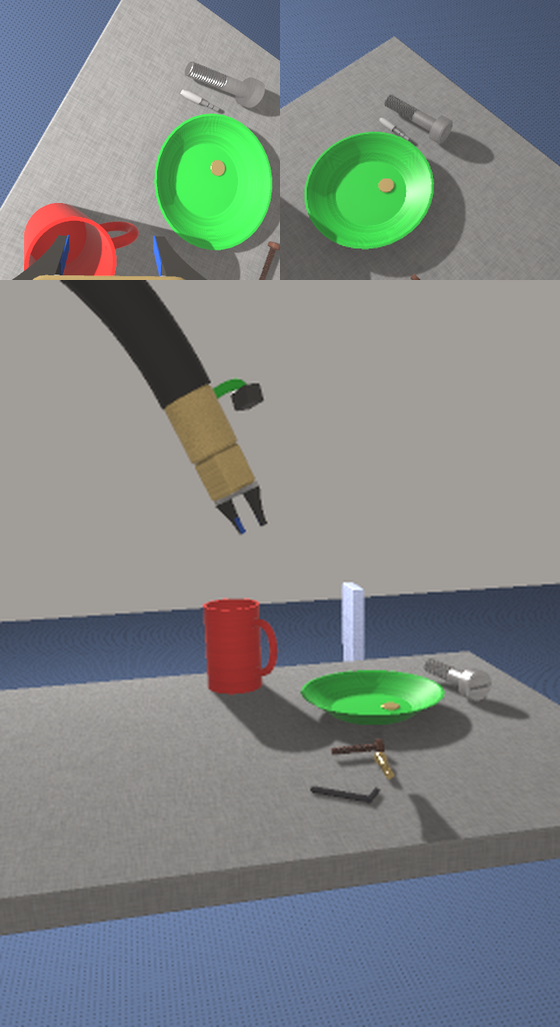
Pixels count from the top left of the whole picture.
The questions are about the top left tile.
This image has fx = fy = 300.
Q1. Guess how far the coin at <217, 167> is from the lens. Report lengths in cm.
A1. It's roughly 41 cm from the lens.

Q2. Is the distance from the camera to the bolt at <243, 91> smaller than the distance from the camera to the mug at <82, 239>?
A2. No.

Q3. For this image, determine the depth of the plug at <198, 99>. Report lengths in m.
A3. Around 0.41 m.

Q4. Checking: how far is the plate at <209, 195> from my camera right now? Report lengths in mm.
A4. 403 mm from the camera.

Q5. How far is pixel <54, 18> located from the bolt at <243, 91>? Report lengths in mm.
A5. Roughly 981 mm.

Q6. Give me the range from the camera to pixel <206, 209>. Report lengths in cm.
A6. About 40 cm.

